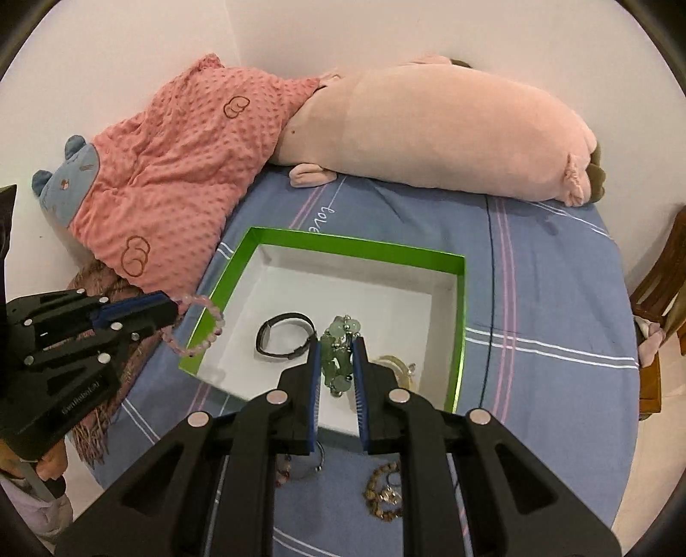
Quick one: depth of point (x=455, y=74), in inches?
12.7 in.
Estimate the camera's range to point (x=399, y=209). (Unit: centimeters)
42.0 cm.
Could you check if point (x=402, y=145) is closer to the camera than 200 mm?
No.
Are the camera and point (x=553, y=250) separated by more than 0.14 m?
Yes.
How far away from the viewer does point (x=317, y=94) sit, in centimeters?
44.6 cm.
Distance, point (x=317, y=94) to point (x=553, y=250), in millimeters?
542 mm.
